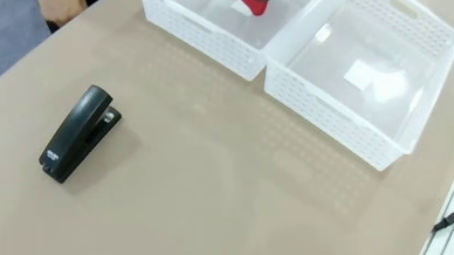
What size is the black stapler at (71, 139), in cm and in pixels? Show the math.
Physical size ≈ 11.6 cm
Opposite edges: (44, 170), (110, 97)
Size in the image = √((110 − 44)² + (170 − 97)²) = 98 px
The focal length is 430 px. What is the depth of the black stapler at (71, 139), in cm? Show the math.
Depth = focal length × physical size / size in the image = 430 × 11.6 / 98 = 50.9 cm
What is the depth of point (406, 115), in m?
0.545
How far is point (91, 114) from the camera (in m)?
0.483
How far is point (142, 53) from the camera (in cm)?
59.0
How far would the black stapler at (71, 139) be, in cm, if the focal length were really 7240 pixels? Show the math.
Depth = focal length × physical size / size in the image = 7240 × 11.6 / 98 = 857.0 cm
